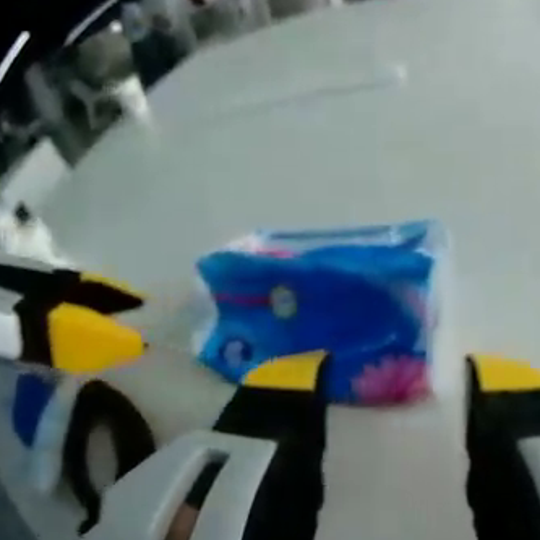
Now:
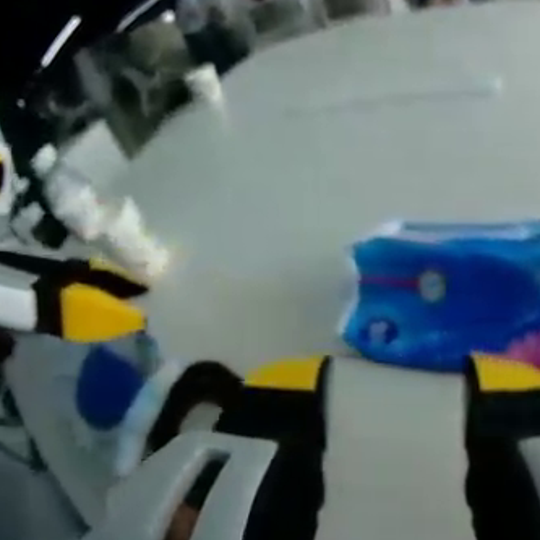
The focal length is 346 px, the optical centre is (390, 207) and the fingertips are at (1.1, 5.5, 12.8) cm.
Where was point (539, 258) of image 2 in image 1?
[391, 270]
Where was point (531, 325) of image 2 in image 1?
[390, 346]
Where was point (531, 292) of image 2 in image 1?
[389, 307]
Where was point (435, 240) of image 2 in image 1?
[300, 251]
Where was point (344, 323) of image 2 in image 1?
[202, 343]
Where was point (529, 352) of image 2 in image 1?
[387, 379]
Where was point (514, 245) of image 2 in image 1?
[380, 253]
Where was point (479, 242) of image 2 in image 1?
[334, 252]
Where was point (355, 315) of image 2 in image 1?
[215, 334]
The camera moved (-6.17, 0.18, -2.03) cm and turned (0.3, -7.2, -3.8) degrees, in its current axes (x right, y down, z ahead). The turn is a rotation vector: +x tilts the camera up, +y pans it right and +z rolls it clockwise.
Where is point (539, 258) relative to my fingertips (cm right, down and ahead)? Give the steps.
In image 1: (391, 270)
Lens distortion: too large to triangulate
Depth by eye ~ 17.3 cm
Right of the camera ~ 8.0 cm
Down from the camera ~ 2.8 cm
From the fingertips = (right, down, depth) - fingertips = (8.0, 2.8, 17.3) - (1.1, 5.5, 12.8) = (6.9, -2.7, 4.5) cm
Would closing now pinch that exact spot? no
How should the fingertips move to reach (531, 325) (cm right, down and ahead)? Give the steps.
In image 1: (390, 346)
Lens distortion: too large to triangulate
Depth by eye ~ 16.7 cm
Right of the camera ~ 7.5 cm
Down from the camera ~ 6.3 cm
From the fingertips = (right, down, depth) - fingertips = (7.5, 6.3, 16.7) - (1.1, 5.5, 12.8) = (6.4, 0.8, 3.9) cm
Would closing now pinch that exact spot? no
